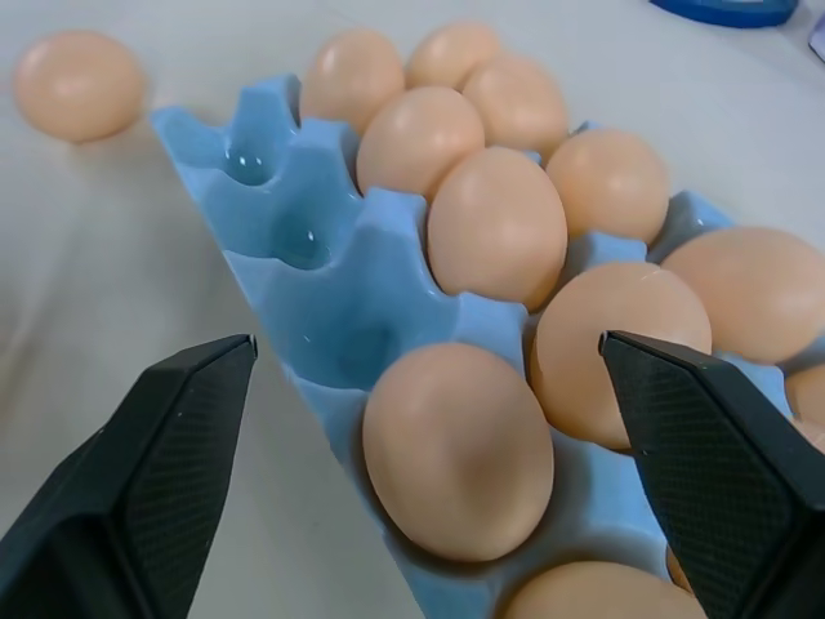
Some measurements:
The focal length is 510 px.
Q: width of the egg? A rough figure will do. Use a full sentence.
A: The width across the egg works out to 4 centimeters.
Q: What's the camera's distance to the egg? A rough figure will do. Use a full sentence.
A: From where the picture was taken, the egg is about 10 centimeters away.
